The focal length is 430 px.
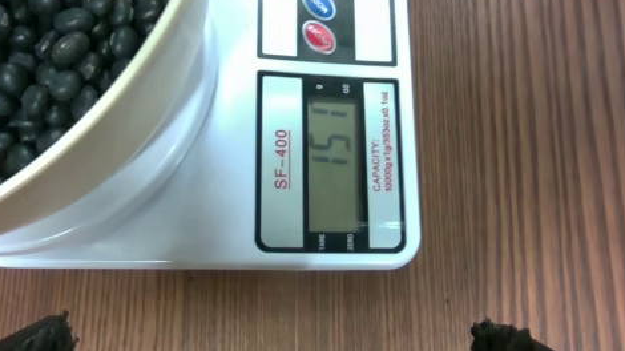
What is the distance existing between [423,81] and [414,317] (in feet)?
0.326

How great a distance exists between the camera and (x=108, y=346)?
16.0cm

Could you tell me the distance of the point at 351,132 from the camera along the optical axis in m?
0.166

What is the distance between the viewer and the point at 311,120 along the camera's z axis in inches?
6.45

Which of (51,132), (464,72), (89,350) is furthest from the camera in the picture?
(464,72)

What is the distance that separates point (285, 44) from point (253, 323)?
0.109 metres

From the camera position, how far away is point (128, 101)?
0.254 ft

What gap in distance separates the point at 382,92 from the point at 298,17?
0.044m

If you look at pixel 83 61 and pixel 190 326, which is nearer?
pixel 83 61

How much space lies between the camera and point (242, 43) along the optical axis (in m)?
0.165

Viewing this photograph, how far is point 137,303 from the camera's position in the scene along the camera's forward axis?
16.4 centimetres

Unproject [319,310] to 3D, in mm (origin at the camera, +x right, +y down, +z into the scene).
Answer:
(3, 53, 169)

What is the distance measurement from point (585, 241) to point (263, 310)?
0.136 metres

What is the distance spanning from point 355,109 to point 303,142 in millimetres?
25

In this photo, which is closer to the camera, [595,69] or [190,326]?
[190,326]

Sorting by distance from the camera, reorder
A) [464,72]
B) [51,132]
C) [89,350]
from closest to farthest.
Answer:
1. [51,132]
2. [89,350]
3. [464,72]

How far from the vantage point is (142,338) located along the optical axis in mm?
161

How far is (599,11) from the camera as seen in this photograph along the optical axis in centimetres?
20.7

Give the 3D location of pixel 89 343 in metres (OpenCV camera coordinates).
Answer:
(-0.086, 0.065, 0.159)

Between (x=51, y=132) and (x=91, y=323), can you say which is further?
(x=91, y=323)

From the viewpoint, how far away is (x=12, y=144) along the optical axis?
0.122 meters

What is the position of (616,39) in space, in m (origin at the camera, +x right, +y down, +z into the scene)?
(0.137, -0.062, 0.205)

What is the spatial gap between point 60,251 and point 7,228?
7.0 cm
